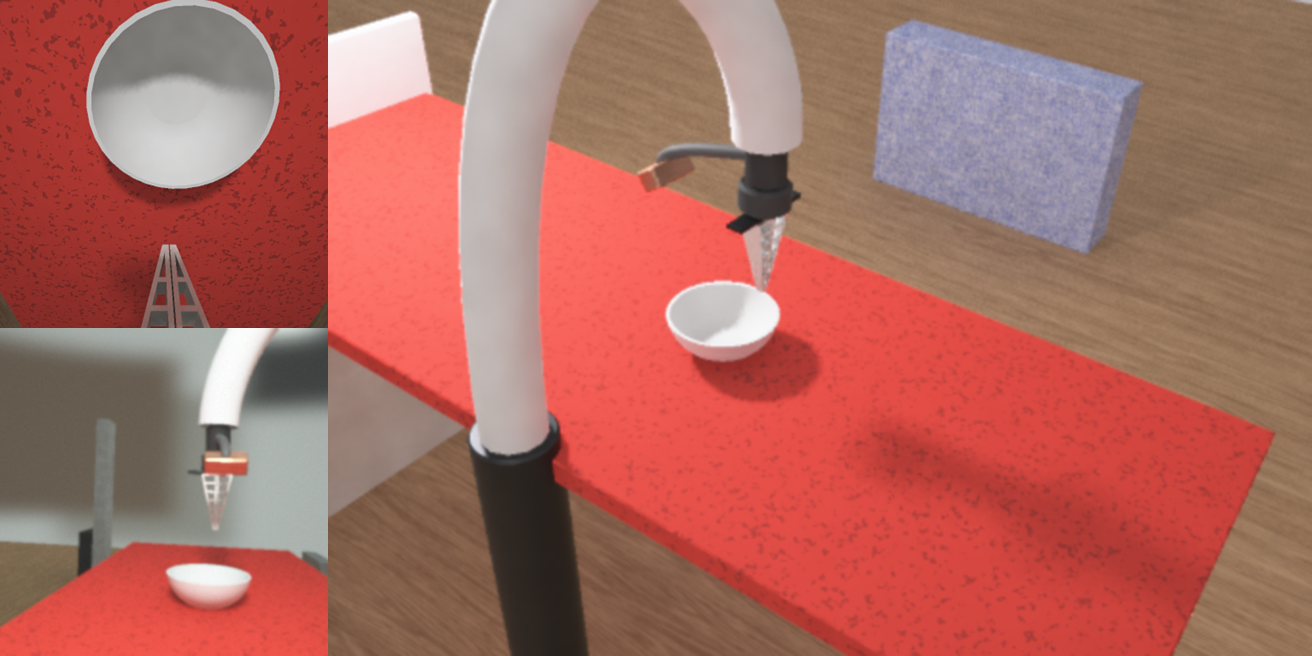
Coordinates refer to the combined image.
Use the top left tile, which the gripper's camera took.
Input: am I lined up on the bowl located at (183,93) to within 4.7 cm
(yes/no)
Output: no
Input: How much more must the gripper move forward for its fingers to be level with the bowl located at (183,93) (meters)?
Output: 0.104 m
